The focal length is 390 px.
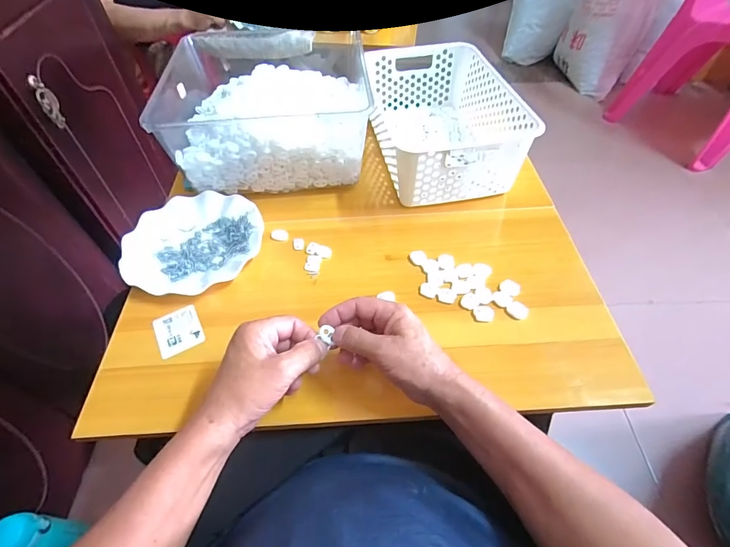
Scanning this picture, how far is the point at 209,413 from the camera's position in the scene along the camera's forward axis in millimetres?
317

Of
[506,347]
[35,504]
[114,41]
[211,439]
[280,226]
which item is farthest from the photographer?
[114,41]

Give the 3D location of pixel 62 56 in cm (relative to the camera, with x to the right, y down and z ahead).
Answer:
(-56.9, -40.9, 73.0)

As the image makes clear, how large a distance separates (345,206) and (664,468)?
32.34 inches

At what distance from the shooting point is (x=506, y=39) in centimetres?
196.4

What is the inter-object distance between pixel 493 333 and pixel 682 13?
5.119 ft

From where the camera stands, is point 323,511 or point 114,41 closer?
point 323,511

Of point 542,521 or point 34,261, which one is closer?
point 542,521

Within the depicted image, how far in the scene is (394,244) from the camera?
21.52 inches

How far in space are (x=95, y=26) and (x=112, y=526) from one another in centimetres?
96.2

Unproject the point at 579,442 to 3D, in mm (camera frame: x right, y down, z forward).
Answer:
(492, 388, 891)

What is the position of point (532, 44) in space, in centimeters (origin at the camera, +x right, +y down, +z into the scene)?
(81.3, -111.1, 188.2)

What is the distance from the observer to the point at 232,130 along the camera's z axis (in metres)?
0.545

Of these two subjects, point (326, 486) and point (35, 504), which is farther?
point (35, 504)

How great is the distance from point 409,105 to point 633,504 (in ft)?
2.252

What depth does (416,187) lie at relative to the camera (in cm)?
55.0

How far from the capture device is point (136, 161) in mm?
959

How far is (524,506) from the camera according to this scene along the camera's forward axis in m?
0.316

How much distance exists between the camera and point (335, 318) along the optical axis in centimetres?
39.1

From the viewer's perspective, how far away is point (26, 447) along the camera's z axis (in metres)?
0.662

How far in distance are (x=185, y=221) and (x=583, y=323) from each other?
1.799ft

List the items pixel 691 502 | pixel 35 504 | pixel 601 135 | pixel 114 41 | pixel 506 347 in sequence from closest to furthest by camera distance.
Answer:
pixel 506 347 → pixel 35 504 → pixel 691 502 → pixel 114 41 → pixel 601 135

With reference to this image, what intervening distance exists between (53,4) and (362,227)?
714 millimetres
